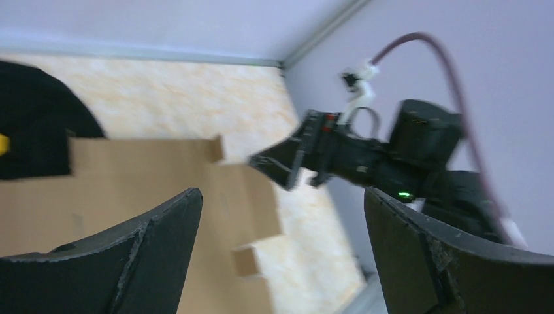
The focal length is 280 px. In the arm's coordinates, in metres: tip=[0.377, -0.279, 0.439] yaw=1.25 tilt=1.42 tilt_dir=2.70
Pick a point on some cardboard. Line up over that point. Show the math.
Cardboard: at (131, 173)
Where the gripper would land: (114, 270)
Error right in the image ≈ -0.016 m, ignoring height (the point only appears right of the landing spot because of the viewpoint)
Error up in the image ≈ 0.162 m
Image right, in the arm's axes = (cos(yaw), sin(yaw)) = (cos(1.25), sin(1.25)) = (0.315, 0.949)
Image up, in the arm's axes = (-sin(yaw), cos(yaw)) = (-0.949, 0.315)
Move = error right * image right + error up * image up = -0.016 * (0.315, 0.949) + 0.162 * (-0.949, 0.315) = (-0.159, 0.036) m
Goal = tip + move = (0.377, -0.279) + (-0.159, 0.036) = (0.218, -0.243) m
Length of the move = sqrt((-0.159)^2 + 0.036^2) = 0.163 m
Lined up before moving (within 0.02 m)? 0.163 >= 0.02, so no
